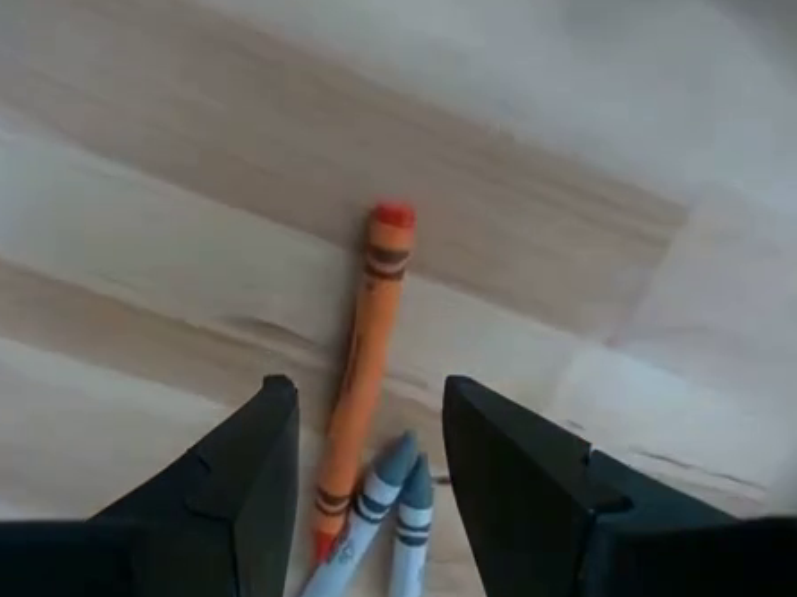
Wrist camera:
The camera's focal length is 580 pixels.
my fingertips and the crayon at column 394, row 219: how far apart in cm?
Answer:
4 centimetres
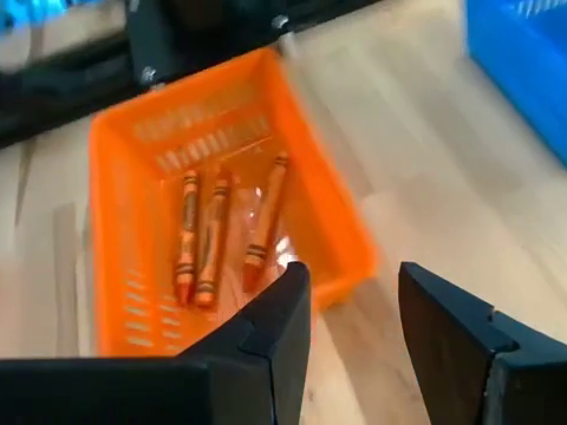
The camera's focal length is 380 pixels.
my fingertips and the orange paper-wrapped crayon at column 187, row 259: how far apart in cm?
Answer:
14 centimetres
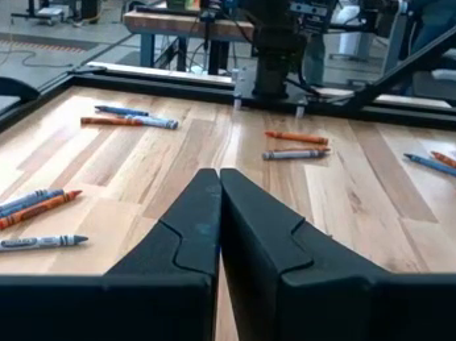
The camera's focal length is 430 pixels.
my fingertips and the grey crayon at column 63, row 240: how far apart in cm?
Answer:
30 centimetres
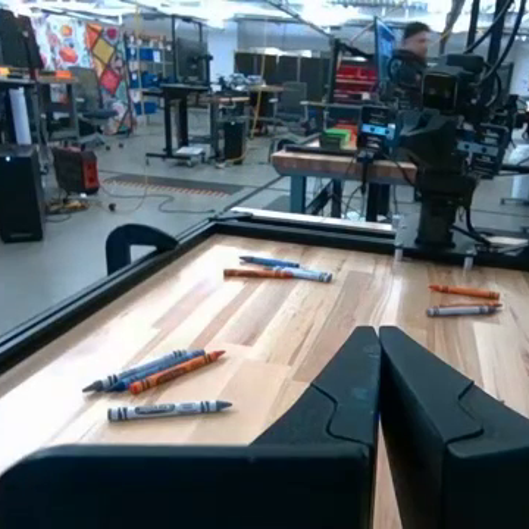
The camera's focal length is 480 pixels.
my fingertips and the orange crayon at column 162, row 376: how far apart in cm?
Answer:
35 centimetres
